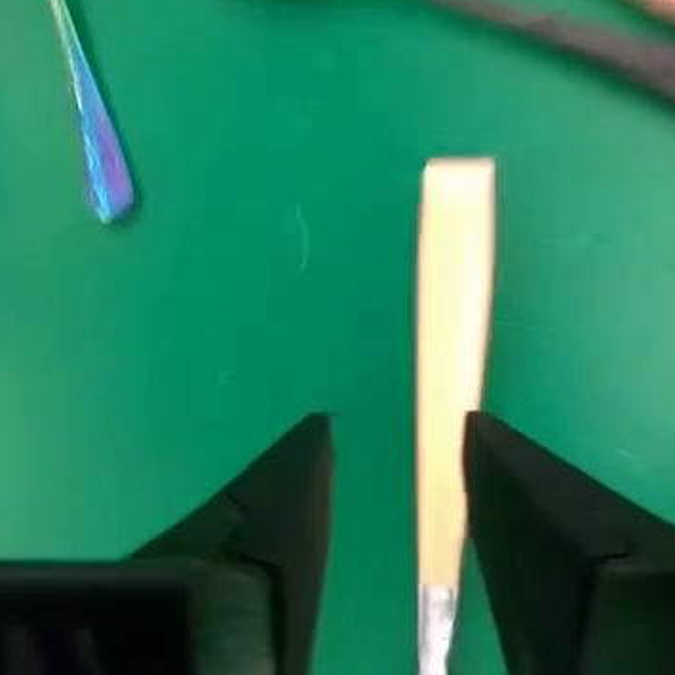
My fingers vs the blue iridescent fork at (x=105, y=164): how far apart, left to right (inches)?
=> 3.4 inches to the left.
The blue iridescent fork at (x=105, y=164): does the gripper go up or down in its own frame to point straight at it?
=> It's up in the gripper's frame.
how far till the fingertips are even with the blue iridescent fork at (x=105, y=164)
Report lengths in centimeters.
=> Around 11.2 centimeters to go.
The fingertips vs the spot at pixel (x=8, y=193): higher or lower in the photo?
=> The fingertips are lower in the photo.
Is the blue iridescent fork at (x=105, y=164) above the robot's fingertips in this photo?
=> Yes.
